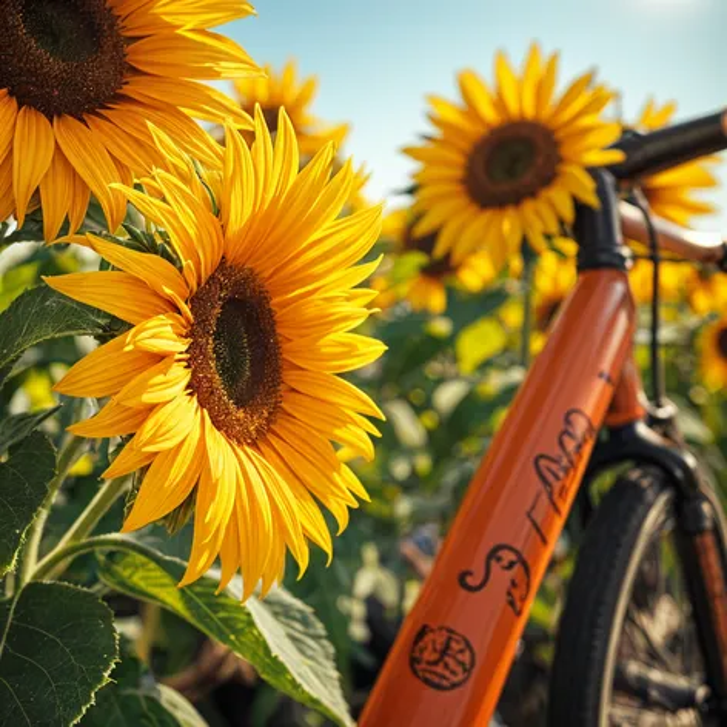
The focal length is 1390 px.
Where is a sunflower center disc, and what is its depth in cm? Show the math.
Location: (236, 353)
Edges: (225, 262), (244, 442)
Span in pixels = sqrt((244 - 225)^2 + (442 - 262)^2) = 181 px
Physical span ≈ 9.1 cm
Distance = focal length * physical span / span in pixels = 1390 * 9.1 / 181 = 69.9 cm
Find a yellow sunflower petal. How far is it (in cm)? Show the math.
Location: (113, 294)
Edges: (43, 278), (174, 310)
Span in pixels = sqrt((174 - 43)^2 + (310 - 278)^2) = 135 px
Physical span ≈ 6.0 cm
Distance = focal length * physical span / span in pixels = 1390 * 6.0 / 135 = 61.8 cm
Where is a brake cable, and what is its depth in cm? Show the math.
Location: (655, 299)
Edges: (639, 188), (659, 407)
Span in pixels = sqrt((659 - 639)^2 + (407 - 188)^2) = 220 px
Physical span ≈ 17.9 cm
Distance = focal length * physical span / span in pixels = 1390 * 17.9 / 220 = 113.1 cm
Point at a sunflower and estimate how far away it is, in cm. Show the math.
Location: (237, 351)
Edges: (224, 582), (256, 116)
Span in pixels = sqrt((256 - 224)^2 + (582 - 116)^2) = 467 px
Physical span ≈ 23.0 cm
Distance = focal length * physical span / span in pixels = 1390 * 23.0 / 467 = 68.5 cm
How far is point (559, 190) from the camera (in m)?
1.082
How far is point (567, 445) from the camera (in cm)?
90.9
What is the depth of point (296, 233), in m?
0.705
